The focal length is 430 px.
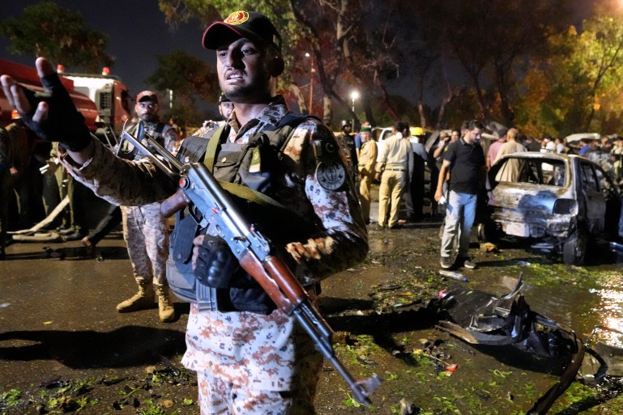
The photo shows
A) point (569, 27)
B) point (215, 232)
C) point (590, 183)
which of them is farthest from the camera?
point (569, 27)

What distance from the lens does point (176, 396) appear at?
10.3 feet

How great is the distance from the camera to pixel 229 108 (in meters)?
1.96

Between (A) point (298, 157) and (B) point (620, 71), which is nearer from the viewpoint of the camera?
(A) point (298, 157)

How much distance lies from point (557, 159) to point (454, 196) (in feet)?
6.56

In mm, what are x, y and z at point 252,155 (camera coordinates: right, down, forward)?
(-211, -187, 1542)

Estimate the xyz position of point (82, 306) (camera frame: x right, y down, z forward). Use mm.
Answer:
(-2488, 1073, 4780)

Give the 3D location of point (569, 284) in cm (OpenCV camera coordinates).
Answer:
(361, 108, 580)

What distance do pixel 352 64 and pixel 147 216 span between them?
893 inches

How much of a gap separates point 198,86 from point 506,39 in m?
24.1

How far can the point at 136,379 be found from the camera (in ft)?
11.0

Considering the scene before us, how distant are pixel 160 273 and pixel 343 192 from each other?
3357 mm

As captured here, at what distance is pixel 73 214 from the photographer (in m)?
7.64

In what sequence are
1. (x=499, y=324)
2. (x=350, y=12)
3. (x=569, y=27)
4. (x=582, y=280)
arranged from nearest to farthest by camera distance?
(x=499, y=324) → (x=582, y=280) → (x=350, y=12) → (x=569, y=27)

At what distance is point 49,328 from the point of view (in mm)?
4247

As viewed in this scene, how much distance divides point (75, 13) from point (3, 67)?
2159cm

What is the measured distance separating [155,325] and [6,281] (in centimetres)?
253

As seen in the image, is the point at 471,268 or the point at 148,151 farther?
the point at 471,268

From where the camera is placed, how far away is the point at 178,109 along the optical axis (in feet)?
114

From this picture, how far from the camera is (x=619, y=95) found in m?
37.9

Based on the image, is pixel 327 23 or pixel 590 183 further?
pixel 327 23

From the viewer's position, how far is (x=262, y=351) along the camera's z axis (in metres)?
1.58

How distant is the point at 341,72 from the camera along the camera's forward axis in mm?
28960
